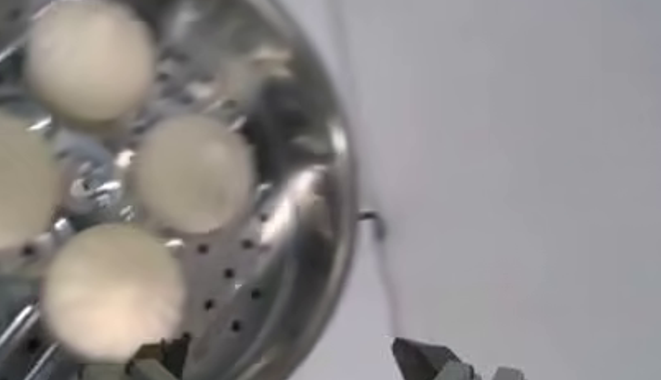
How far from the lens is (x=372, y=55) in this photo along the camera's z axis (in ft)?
1.55

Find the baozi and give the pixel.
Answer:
[115,287]

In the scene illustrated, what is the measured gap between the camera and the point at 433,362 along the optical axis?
189 mm

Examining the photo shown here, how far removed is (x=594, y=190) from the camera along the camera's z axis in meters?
0.48

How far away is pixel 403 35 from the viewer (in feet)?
1.58

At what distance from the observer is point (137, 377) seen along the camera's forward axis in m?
0.16

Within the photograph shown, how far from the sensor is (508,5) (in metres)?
0.50
